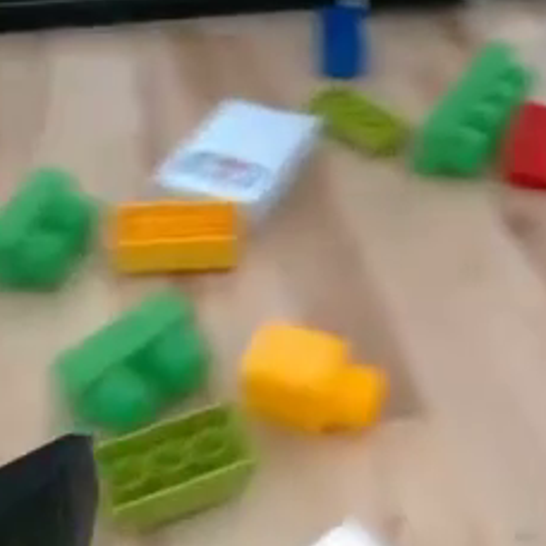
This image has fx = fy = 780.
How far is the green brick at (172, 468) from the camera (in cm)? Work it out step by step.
Physical size ≈ 3.9 cm
Edges: (158, 424), (188, 517)
Apparent size = √((188 − 158)² + (517 − 424)²) = 98 px
Distance = focal length × physical size / apparent size = 780 × 3.9 / 98 = 31.0 cm
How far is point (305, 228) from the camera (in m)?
0.439
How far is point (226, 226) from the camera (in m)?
0.402
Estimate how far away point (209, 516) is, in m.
0.313
